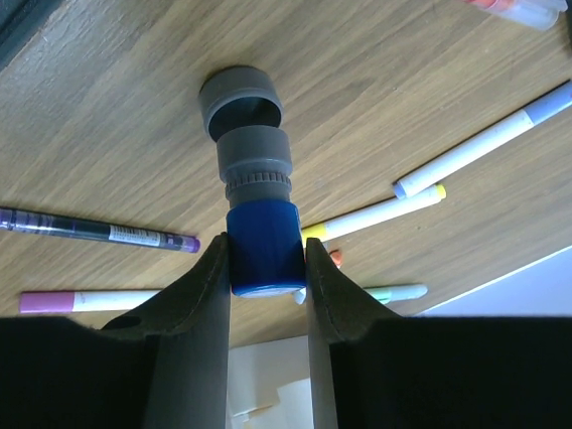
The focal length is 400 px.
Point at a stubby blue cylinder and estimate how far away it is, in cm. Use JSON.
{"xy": [267, 252], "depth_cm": 13.1}
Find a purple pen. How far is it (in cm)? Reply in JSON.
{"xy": [7, 220], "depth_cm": 18.0}
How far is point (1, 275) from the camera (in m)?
0.23
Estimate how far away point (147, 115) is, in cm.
16.3
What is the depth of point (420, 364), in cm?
3.1
